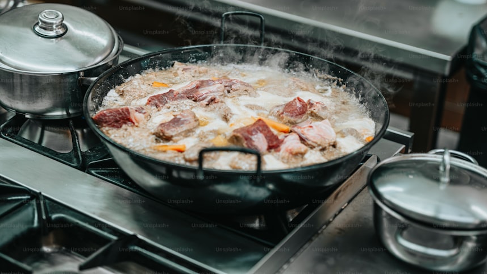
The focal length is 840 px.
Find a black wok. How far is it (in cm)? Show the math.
Location: (222, 181)
Opposite edges: (90, 126), (377, 140)
Size in the image = sqrt((377 - 90)**2 + (140 - 126)**2) = 287 px
Physical size ~ 41.7 cm
Distance = focal length * physical size / size in the image = 840 * 41.7 / 287 = 122.0 cm
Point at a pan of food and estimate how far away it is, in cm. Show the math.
Location: (236, 124)
Opposite edges: (86, 117), (386, 128)
Size in the image = sqrt((386 - 86)**2 + (128 - 117)**2) = 300 px
Physical size ~ 48.4 cm
Distance = focal length * physical size / size in the image = 840 * 48.4 / 300 = 135.5 cm
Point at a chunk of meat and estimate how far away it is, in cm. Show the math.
Location: (256, 137)
Opposite edges: (231, 135), (280, 140)
Size in the image = sqrt((280 - 231)**2 + (140 - 135)**2) = 49 px
Physical size ~ 7.5 cm
Distance = focal length * physical size / size in the image = 840 * 7.5 / 49 = 128.6 cm
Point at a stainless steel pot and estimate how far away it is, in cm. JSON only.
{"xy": [45, 58], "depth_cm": 142.5}
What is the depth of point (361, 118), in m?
1.404
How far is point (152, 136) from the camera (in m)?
1.324
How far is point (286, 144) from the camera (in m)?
1.288
